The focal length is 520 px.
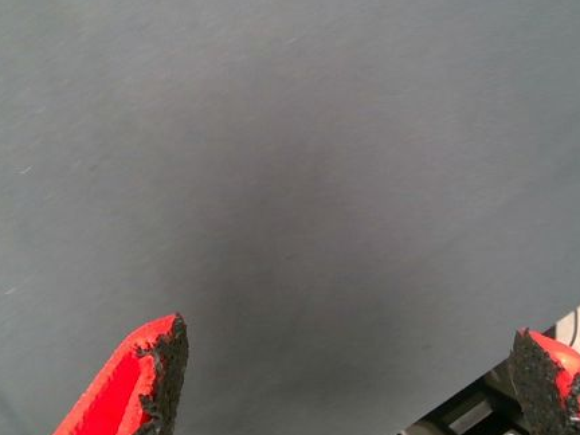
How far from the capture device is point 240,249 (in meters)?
0.193

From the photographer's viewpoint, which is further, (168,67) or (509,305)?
(509,305)

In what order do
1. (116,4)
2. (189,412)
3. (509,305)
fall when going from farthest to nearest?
(509,305) > (189,412) > (116,4)

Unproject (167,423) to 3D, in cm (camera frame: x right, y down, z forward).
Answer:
(-1.9, 3.2, 8.3)

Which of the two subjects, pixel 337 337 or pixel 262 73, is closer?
pixel 262 73

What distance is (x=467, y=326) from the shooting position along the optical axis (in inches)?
8.59

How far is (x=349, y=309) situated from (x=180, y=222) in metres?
0.074

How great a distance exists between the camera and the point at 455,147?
0.668ft

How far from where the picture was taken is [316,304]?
203 mm

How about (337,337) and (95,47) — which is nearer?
(95,47)

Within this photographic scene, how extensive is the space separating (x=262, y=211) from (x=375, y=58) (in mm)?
70

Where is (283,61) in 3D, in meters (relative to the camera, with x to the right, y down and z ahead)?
(-0.002, -0.056, 0.185)

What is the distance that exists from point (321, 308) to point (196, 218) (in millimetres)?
59

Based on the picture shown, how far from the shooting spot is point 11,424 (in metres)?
0.187

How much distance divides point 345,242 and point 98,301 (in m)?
0.093

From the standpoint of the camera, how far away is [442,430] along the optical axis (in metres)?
0.691

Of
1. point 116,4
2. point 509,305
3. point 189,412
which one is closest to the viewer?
point 116,4

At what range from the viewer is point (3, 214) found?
17.6 cm

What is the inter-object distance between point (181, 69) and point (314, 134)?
52mm

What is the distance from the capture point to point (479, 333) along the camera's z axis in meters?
0.220

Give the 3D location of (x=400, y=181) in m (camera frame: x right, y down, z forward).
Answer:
(0.043, -0.014, 0.201)

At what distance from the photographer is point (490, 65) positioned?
20.1cm

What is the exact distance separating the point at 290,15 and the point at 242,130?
1.73 inches
